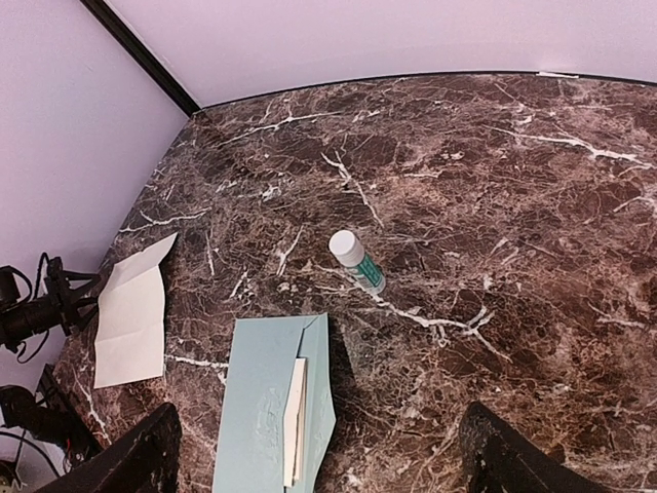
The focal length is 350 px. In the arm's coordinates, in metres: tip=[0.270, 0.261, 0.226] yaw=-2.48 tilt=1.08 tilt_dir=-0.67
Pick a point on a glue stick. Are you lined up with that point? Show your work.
Glue stick: at (347, 249)
Where the gripper would land if lowered straight down: (426, 437)
Gap right in the image ≈ -0.034 m
Gap up in the image ≈ 0.147 m
Image right, in the arm's axes = (cos(yaw), sin(yaw)) = (cos(-2.48), sin(-2.48)) = (-0.789, -0.614)
Image up, in the arm's axes = (-sin(yaw), cos(yaw)) = (0.614, -0.789)
Move = gap right · image right + gap up · image up = -0.034 · (-0.789, -0.614) + 0.147 · (0.614, -0.789) = (0.117, -0.095) m
New position = tip + move = (0.270, 0.261) + (0.117, -0.095) = (0.387, 0.166) m
Distance to move = √(0.117² + (-0.095)²) = 0.151 m
Lined up (within 0.02 m)? 0.151 ≥ 0.02, so no
